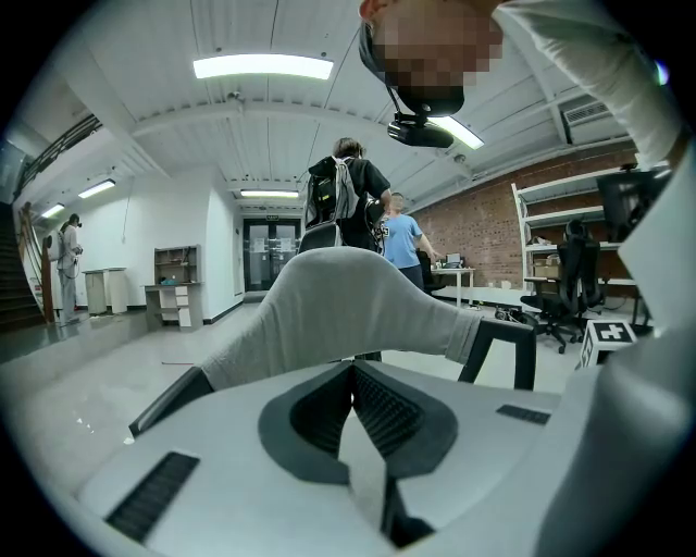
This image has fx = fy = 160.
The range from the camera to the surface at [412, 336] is 36 centimetres.
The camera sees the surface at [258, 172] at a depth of 271 centimetres.
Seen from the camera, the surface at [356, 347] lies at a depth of 37 centimetres.
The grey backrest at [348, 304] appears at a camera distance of 38 centimetres.
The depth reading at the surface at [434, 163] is 261 centimetres.
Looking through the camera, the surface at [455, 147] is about 206 centimetres away.
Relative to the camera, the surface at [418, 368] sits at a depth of 114 centimetres.
